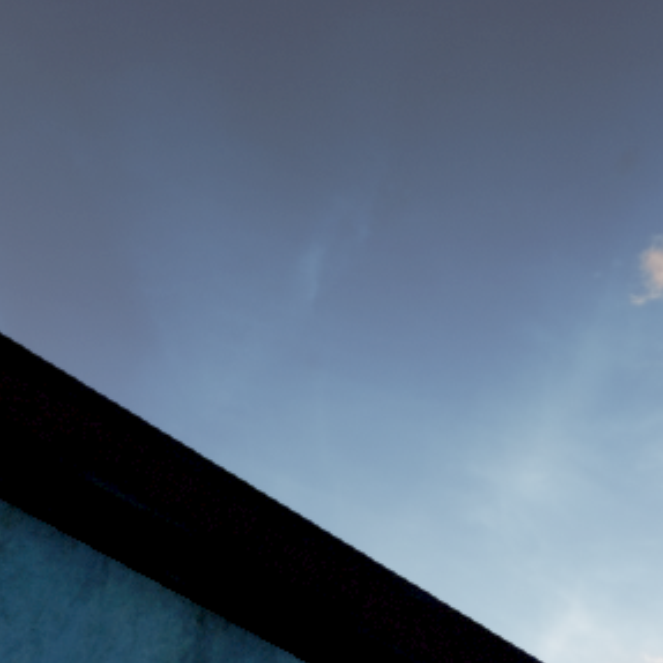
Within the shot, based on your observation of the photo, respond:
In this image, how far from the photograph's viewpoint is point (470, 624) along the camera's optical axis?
1.86 metres

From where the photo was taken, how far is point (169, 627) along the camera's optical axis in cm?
148

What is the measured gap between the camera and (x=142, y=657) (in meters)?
1.42

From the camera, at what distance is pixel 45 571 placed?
1372 millimetres

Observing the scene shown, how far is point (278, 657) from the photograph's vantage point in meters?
1.60

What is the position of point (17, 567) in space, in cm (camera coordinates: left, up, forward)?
(60, -45, 134)

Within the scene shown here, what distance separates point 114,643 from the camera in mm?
1396

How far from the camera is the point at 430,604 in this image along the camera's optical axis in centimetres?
181

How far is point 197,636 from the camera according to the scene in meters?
1.50

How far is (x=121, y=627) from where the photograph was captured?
1417 millimetres
